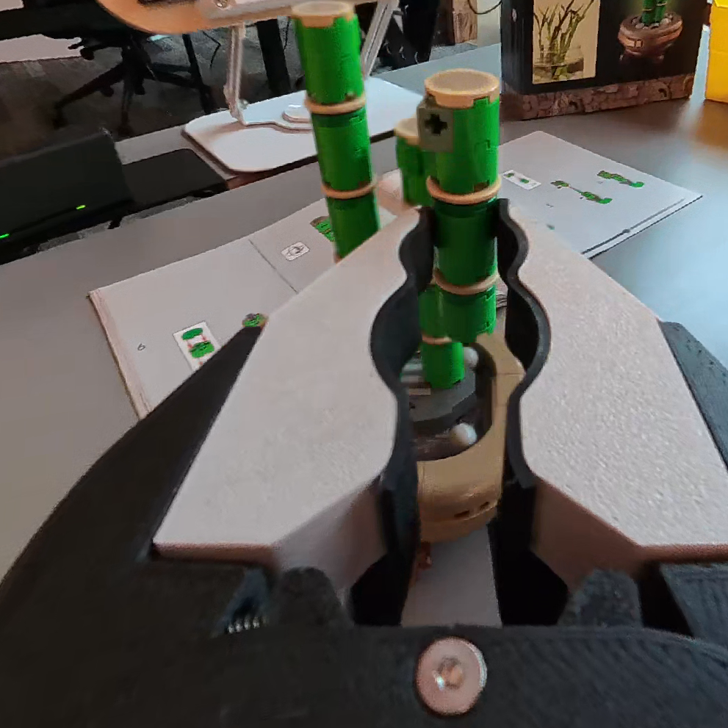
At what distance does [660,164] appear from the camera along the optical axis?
434mm

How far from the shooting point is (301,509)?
7.4 centimetres

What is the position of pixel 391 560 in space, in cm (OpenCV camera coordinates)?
(1.3, 6.8, 23.0)

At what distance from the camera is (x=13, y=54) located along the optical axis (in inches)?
144.19

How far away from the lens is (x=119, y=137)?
2543 mm

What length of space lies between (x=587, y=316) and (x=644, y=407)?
0.020 meters

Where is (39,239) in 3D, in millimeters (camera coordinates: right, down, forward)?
(-230, -97, 471)

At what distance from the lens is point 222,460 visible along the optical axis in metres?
0.081

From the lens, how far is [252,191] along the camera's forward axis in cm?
48.5

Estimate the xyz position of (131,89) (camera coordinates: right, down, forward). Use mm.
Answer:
(-1006, -1234, 2664)

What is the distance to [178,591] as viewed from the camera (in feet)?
0.228

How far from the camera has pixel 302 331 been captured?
9.8 cm

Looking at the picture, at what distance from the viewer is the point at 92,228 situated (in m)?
0.492
